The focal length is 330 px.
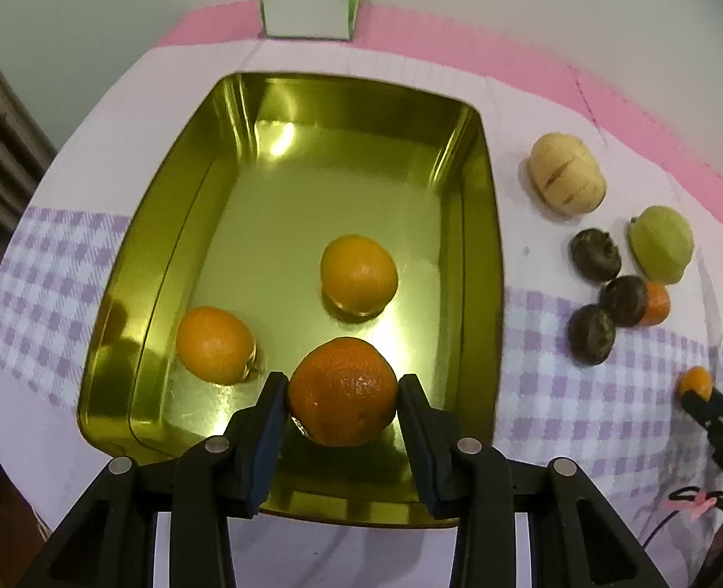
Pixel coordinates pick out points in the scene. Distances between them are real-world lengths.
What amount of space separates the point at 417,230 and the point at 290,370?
10.8cm

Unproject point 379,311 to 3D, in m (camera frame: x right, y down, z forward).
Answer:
(0.009, 0.008, 0.162)

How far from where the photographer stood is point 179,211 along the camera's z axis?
169mm

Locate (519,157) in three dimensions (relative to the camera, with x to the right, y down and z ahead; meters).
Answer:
(0.129, -0.109, 0.232)

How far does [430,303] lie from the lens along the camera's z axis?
0.588ft

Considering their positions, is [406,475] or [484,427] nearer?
[484,427]

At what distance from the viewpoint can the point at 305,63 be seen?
9.91 inches

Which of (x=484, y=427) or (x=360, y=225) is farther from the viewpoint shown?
(x=360, y=225)

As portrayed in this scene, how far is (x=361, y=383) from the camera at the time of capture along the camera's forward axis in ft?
0.339

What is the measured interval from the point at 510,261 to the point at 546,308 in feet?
0.125

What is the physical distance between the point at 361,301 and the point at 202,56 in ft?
1.035

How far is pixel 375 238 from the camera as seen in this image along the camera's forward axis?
18.9cm

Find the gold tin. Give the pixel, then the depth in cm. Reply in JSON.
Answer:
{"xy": [476, 232], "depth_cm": 17.2}

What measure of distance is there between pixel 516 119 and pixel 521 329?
200 mm

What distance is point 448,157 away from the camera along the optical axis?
21.6 cm

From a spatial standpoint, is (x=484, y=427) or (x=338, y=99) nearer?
(x=484, y=427)

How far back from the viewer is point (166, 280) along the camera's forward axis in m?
0.164

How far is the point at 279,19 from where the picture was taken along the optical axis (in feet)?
0.807
